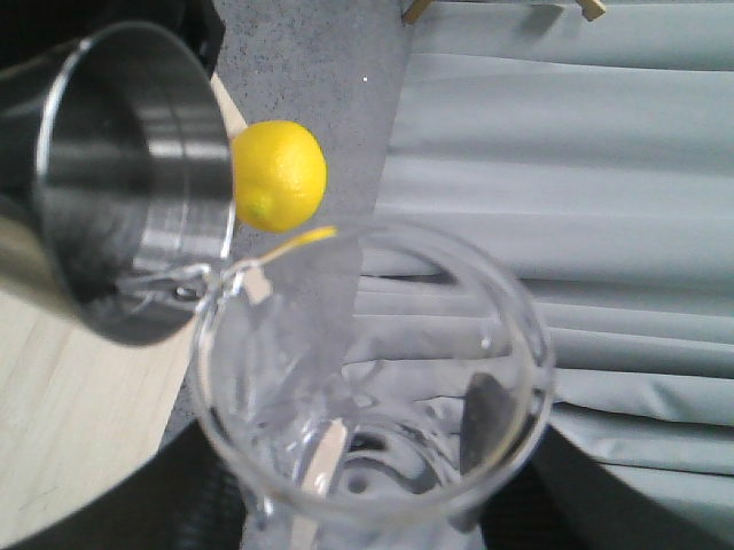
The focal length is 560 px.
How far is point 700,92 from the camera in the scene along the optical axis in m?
0.70

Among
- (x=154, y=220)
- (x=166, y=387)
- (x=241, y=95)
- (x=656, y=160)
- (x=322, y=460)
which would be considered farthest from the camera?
(x=656, y=160)

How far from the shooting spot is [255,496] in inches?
3.70

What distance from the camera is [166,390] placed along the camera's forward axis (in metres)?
0.33

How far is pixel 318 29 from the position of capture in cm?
53.2

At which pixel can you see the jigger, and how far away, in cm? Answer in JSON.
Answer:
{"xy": [114, 173], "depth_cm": 9.1}

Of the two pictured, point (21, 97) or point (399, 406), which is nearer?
point (21, 97)

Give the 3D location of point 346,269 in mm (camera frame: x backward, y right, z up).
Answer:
(-114, -5, -1)

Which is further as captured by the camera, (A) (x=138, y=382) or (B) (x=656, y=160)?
(B) (x=656, y=160)

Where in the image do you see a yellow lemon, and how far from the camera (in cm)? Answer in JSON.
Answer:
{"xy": [278, 175], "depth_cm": 32.6}

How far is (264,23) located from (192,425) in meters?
0.41

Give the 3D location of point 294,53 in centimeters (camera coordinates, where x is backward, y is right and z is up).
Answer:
(-48.6, -6.6, 18.1)

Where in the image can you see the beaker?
[374,389]

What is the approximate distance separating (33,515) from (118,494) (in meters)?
0.23

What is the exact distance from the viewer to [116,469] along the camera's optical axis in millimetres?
297

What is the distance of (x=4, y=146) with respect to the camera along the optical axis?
5.9 cm

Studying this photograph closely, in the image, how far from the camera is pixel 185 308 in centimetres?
9.5

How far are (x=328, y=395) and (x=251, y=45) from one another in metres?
0.36

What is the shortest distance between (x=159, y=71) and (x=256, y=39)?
37.3cm

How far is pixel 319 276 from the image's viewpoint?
0.358ft
